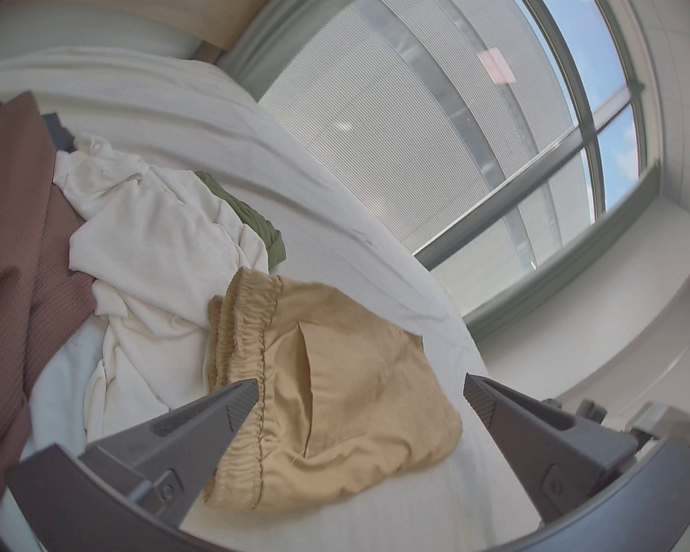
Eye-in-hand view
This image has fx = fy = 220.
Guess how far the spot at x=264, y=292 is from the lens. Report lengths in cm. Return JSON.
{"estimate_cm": 14.9}

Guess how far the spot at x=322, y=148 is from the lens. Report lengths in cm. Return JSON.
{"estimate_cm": 105.2}

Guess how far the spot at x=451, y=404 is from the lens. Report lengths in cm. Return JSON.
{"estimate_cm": 42.8}

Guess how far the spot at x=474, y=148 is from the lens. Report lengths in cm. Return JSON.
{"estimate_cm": 105.6}

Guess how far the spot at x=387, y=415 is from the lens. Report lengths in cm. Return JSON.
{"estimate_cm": 26.3}

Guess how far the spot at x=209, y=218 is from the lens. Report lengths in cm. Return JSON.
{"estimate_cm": 21.1}

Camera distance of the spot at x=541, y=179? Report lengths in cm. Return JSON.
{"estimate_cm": 100.5}

